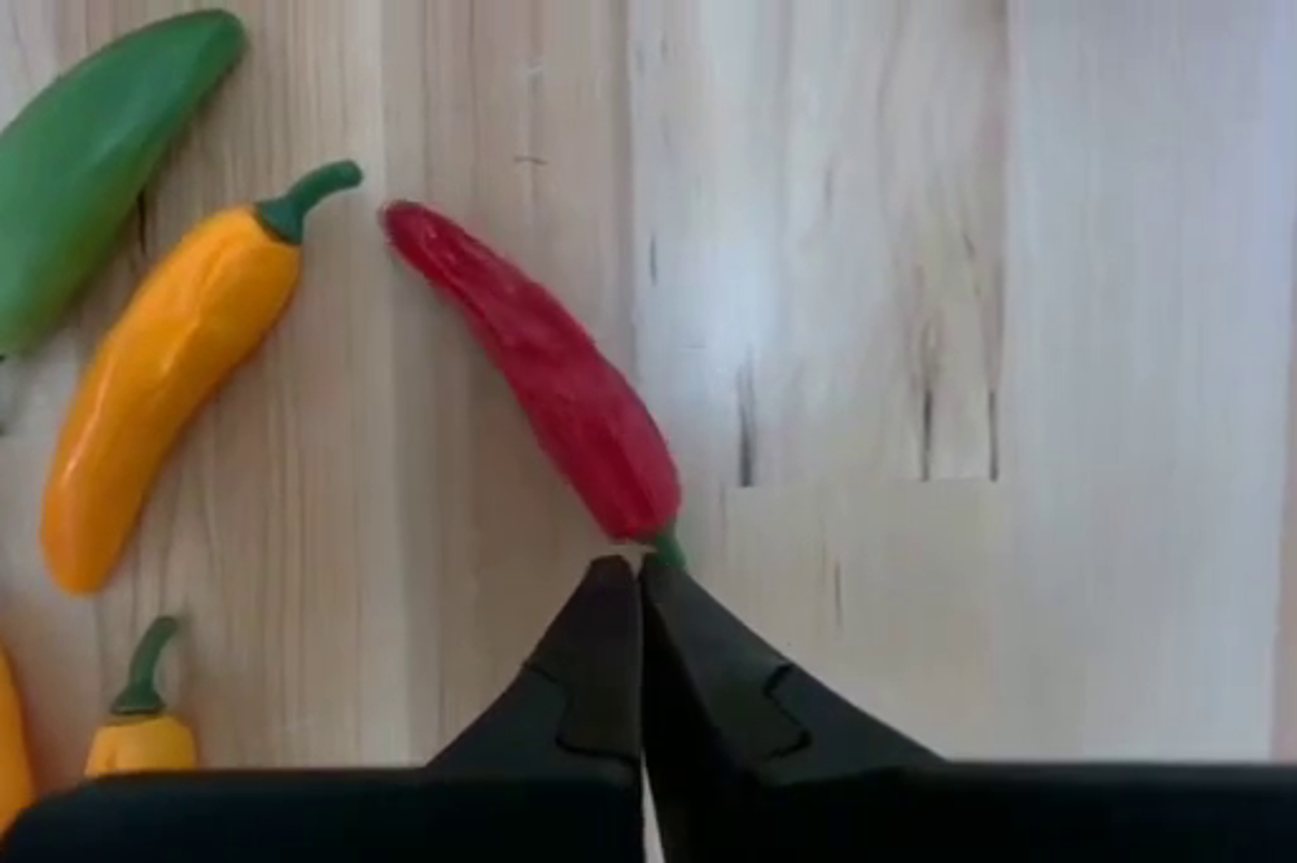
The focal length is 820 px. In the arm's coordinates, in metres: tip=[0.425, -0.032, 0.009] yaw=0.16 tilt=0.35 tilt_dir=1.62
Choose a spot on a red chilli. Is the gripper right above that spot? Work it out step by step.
Red chilli: at (599, 432)
Where the gripper would land: (625, 587)
Error right in the image ~ -0.006 m
Error up in the image ~ 0.022 m
Image right, in the arm's axes = (cos(yaw), sin(yaw)) = (cos(0.16), sin(0.16)) = (0.987, 0.159)
Image up, in the arm's axes = (-sin(yaw), cos(yaw)) = (-0.159, 0.987)
Move = error right * image right + error up * image up = -0.006 * (0.987, 0.159) + 0.022 * (-0.159, 0.987) = (-0.009, 0.021) m
Target = tip + move = (0.425, -0.032) + (-0.009, 0.021) = (0.416, -0.011) m
Distance to move = sqrt((-0.009)**2 + 0.021**2) = 0.023 m
Lined up (within 0.02 m)? 0.023 >= 0.02, so no
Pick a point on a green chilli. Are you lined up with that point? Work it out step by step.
Green chilli: at (26, 235)
Where the gripper would land: (625, 587)
Error right in the image ~ -0.076 m
Error up in the image ~ 0.046 m
Image right, in the arm's axes = (cos(yaw), sin(yaw)) = (cos(0.16), sin(0.16)) = (0.987, 0.159)
Image up, in the arm's axes = (-sin(yaw), cos(yaw)) = (-0.159, 0.987)
Move = error right * image right + error up * image up = -0.076 * (0.987, 0.159) + 0.046 * (-0.159, 0.987) = (-0.082, 0.033) m
Target = tip + move = (0.425, -0.032) + (-0.082, 0.033) = (0.343, 0.001) m
Distance to move = sqrt((-0.082)**2 + 0.033**2) = 0.088 m
Lined up (within 0.02 m)? 0.088 >= 0.02, so no
